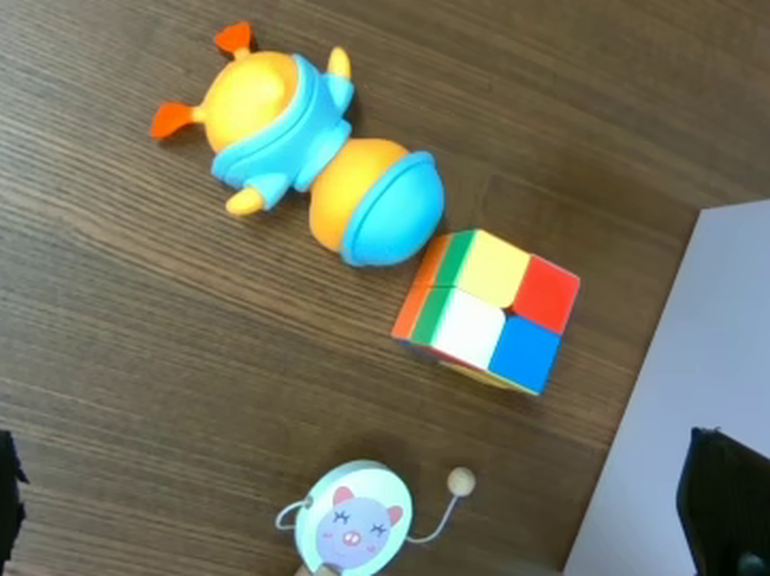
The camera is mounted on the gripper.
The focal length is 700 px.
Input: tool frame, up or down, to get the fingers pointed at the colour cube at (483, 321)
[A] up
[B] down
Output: B
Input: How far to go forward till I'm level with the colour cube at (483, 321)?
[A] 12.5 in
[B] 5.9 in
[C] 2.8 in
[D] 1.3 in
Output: B
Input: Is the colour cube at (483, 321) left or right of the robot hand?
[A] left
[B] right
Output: B
